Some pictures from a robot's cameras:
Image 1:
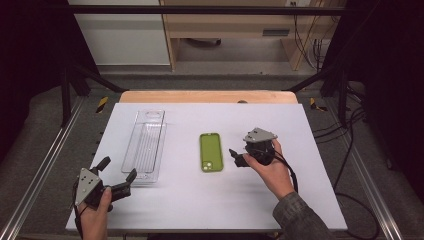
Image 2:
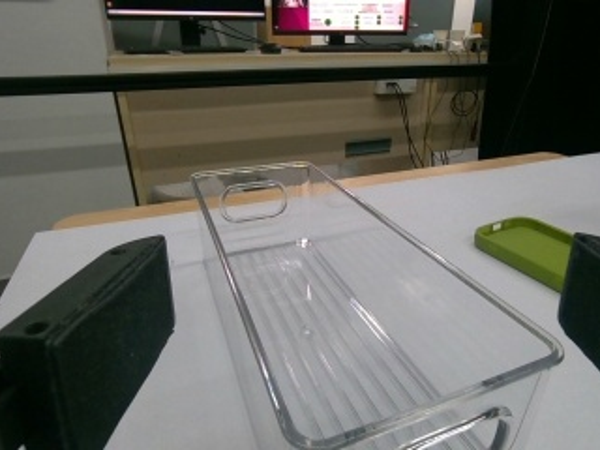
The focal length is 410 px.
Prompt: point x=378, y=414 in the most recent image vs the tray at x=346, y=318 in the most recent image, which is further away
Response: The tray at x=346, y=318 in the most recent image.

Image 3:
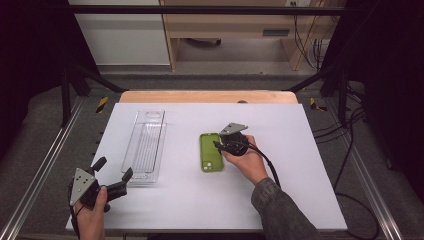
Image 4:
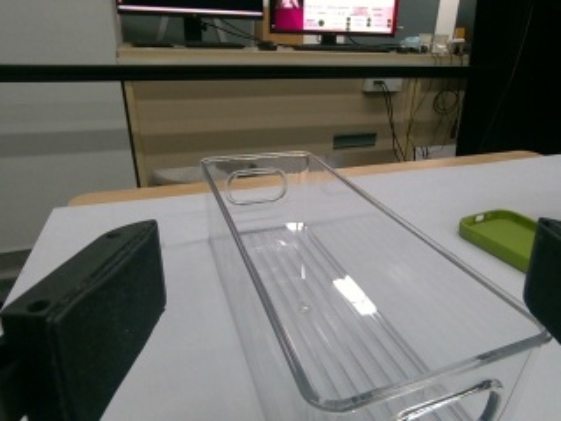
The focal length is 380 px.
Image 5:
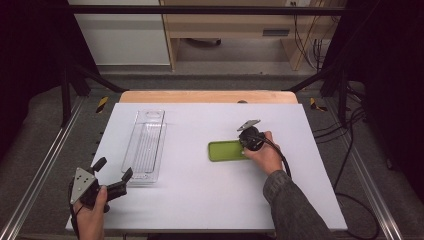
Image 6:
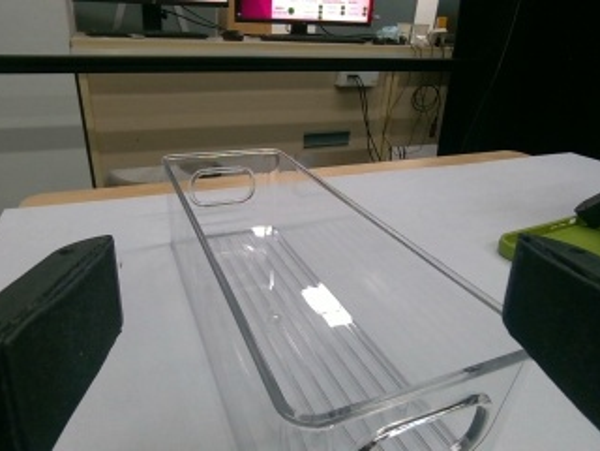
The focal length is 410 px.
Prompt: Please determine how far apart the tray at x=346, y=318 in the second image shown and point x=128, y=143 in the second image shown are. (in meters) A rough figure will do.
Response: ~1.30 m.

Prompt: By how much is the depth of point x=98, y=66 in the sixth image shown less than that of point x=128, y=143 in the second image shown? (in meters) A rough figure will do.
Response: 0.40 m.

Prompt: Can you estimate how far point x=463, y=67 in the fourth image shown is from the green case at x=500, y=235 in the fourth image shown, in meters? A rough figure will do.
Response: ~1.21 m.

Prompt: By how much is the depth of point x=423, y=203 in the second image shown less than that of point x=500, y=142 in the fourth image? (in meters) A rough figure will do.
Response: 1.00 m.

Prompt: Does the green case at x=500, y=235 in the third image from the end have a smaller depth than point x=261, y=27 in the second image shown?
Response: Yes.

